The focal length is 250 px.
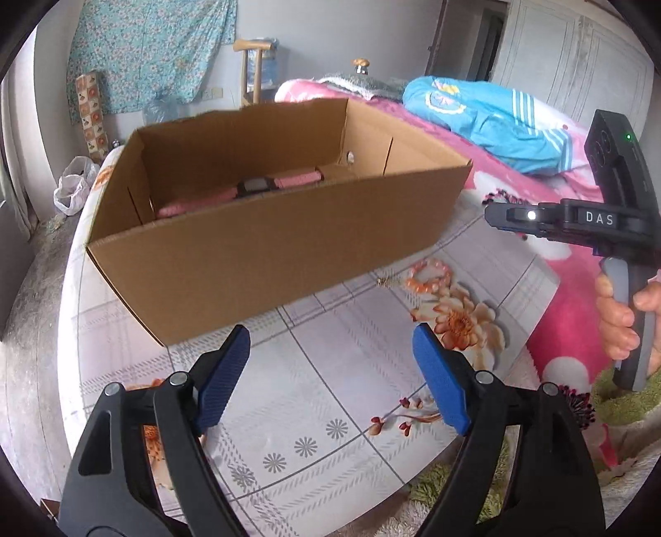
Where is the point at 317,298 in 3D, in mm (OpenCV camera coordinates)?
(-13, 31, 220)

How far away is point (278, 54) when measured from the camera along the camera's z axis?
1.535 metres

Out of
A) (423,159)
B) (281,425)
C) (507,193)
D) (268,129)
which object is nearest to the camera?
(281,425)

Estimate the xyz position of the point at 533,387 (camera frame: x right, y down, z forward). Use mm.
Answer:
(198, 123, 168)

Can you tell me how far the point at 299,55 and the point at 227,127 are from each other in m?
2.111

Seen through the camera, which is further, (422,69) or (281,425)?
(422,69)

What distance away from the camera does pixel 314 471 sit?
0.404 feet

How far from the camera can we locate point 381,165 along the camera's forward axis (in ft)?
1.034

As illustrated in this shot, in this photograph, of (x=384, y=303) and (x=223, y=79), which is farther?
(x=223, y=79)

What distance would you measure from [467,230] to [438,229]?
0.075 metres

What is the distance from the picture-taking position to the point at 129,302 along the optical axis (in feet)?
0.382

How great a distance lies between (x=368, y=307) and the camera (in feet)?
0.718

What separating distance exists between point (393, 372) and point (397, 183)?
14.1 centimetres

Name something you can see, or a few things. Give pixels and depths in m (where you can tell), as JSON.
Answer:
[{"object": "pink-strapped watch", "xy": [256, 188], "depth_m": 0.291}, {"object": "open cardboard box", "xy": [269, 256], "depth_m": 0.154}, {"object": "blue garment", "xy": [496, 120], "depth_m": 0.519}, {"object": "orange bead bracelet", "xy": [430, 277]}, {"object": "floor", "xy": [33, 310]}, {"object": "white plastic bag", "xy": [74, 186]}]

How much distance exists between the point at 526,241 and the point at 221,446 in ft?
1.488

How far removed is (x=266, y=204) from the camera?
12.3 centimetres

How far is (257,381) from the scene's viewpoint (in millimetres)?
163

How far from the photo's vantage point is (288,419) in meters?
0.147
